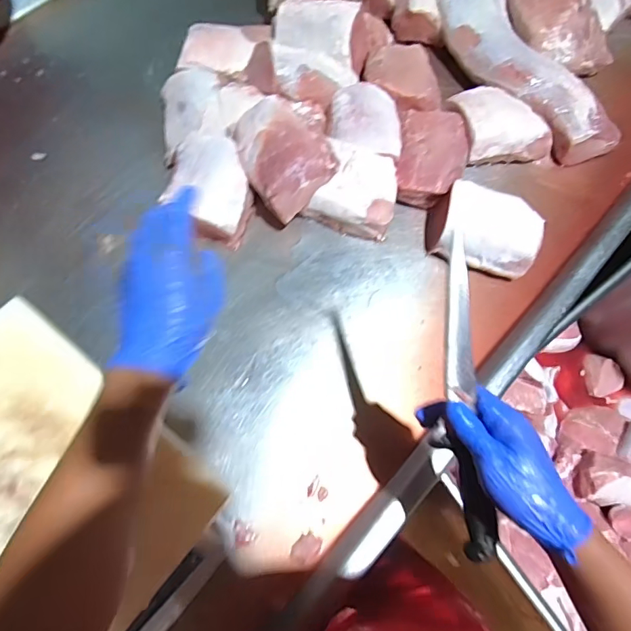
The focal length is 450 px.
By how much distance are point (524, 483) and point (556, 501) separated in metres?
0.027

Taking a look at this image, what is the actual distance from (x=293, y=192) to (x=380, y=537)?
1.541 ft

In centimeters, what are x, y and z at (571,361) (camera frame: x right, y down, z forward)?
(68.1, 12.3, 120.0)

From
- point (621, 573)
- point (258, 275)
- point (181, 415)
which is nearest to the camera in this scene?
point (621, 573)

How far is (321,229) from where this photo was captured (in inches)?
28.32

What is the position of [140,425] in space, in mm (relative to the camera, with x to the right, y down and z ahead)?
(-128, 80, 330)

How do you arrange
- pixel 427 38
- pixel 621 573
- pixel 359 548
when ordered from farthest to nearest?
pixel 427 38
pixel 359 548
pixel 621 573

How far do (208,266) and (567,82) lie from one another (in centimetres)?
72.7

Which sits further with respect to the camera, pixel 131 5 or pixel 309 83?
pixel 131 5

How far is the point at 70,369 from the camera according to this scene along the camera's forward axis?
43.9cm

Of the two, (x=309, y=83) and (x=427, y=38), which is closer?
(x=309, y=83)

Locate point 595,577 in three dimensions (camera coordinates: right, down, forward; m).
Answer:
(0.205, 0.191, 0.330)

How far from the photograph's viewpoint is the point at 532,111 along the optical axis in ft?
2.492

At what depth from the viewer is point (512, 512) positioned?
0.355 meters

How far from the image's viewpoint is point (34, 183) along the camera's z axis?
2.478ft

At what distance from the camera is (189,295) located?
378 mm

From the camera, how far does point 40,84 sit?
2.710ft

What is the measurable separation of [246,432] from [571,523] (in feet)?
1.277

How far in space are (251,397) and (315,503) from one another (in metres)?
0.160

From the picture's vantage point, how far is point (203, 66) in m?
0.768

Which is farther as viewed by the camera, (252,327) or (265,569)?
(252,327)

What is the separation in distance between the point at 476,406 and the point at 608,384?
979 millimetres

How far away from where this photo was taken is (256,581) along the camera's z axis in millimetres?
546
